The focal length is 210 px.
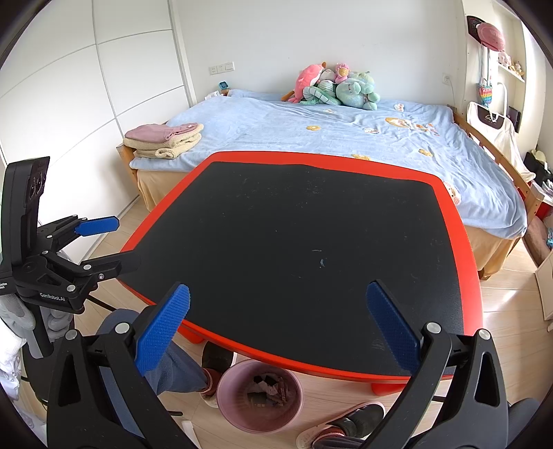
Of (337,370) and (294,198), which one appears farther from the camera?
(294,198)

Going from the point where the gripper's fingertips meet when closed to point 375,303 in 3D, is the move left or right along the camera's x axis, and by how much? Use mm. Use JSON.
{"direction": "right", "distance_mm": 50}

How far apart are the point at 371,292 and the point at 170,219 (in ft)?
1.513

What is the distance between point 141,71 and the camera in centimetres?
109.8

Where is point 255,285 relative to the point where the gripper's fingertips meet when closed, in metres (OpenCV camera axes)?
(-0.032, 0.057, 0.184)

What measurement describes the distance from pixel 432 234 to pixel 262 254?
1.078 feet

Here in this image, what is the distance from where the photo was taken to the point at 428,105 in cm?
108.3

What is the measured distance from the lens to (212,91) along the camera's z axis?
1.651 m

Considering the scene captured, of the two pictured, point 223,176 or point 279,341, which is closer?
point 279,341

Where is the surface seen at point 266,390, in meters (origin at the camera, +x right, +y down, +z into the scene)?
(-0.032, 0.517, 0.511)

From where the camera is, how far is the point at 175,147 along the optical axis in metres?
0.807

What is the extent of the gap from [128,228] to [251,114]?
110.6 centimetres

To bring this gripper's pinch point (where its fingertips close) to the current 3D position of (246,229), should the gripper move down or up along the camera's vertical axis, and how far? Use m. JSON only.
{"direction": "up", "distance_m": 0.027}

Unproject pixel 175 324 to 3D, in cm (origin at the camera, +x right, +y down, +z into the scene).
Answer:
(-5.0, 5.0, 8.8)

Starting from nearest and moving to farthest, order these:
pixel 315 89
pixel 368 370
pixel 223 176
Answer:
1. pixel 368 370
2. pixel 223 176
3. pixel 315 89

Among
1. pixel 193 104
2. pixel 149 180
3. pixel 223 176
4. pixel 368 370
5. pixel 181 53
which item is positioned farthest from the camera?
pixel 193 104

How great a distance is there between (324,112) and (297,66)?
60.2 cm

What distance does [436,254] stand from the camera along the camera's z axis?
30.1 cm

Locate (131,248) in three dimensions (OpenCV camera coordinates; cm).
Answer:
(-32.8, 5.6, 39.9)

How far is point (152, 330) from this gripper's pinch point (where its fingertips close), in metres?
0.080

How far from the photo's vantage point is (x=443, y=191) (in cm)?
41.8

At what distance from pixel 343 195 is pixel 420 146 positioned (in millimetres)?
643

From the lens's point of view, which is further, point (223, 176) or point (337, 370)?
point (223, 176)

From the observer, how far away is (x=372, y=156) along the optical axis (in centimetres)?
67.7

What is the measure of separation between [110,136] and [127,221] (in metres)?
0.642

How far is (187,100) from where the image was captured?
1701 mm

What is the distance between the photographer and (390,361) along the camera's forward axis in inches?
7.88
